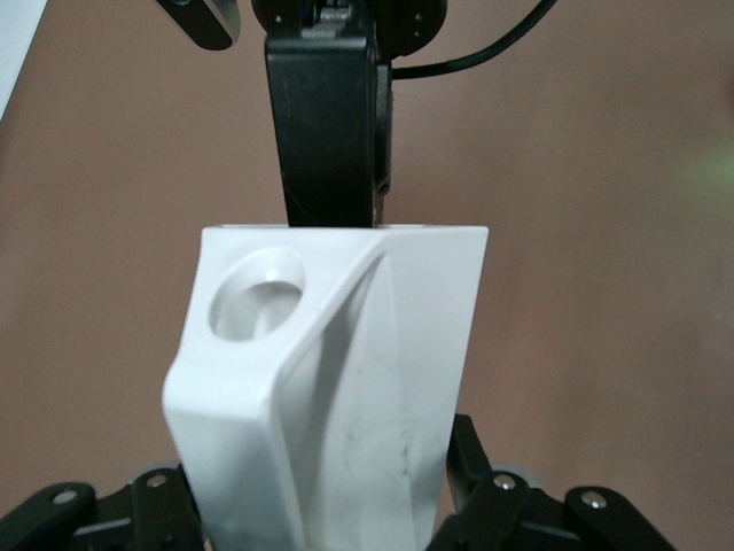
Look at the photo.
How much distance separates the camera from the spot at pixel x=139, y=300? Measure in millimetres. The camera is 564 mm from the spot at pixel x=139, y=300.
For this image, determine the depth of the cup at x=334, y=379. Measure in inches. Looks like 4.5 in.
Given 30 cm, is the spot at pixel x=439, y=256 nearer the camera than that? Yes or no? yes
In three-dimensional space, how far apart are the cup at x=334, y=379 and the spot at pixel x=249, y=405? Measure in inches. I get 1.2 in.
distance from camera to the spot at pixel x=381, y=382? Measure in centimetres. About 12.3 cm from the camera.
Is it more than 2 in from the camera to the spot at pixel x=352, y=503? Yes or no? yes
